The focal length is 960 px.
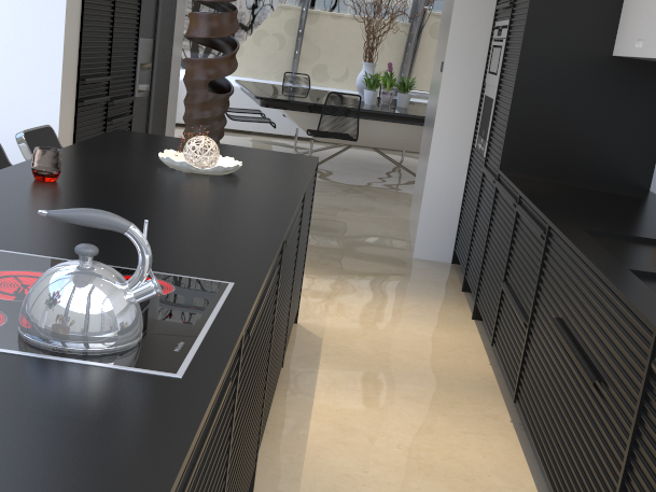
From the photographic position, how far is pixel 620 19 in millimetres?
5000

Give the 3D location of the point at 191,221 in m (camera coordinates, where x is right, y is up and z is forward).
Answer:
(-0.40, 0.07, 2.81)

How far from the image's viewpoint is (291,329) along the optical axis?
4371 millimetres

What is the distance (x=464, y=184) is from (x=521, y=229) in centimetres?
236

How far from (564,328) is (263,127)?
10.1 metres

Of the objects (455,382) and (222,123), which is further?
(222,123)

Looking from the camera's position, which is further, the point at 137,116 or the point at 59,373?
the point at 137,116

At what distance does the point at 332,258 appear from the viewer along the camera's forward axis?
21.0 ft

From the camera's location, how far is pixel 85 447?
1.28 meters

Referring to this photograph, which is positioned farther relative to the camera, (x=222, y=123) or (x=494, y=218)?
(x=222, y=123)

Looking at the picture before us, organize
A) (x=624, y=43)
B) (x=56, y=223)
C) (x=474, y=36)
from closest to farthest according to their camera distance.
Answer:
(x=56, y=223) → (x=624, y=43) → (x=474, y=36)

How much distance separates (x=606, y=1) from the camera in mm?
5009

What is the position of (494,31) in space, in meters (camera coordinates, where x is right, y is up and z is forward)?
(1.07, 1.37, 6.21)

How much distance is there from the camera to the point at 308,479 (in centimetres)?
316

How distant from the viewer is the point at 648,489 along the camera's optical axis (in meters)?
2.22

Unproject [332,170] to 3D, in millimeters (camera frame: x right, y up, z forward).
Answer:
(46, 832, 10639)

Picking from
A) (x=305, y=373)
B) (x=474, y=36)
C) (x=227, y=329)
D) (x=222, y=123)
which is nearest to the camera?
(x=227, y=329)

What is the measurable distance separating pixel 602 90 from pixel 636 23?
48 cm

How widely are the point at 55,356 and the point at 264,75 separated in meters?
12.0

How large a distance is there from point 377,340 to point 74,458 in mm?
3580

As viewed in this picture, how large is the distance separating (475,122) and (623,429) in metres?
4.30

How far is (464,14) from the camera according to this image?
642cm

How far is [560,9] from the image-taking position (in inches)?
198
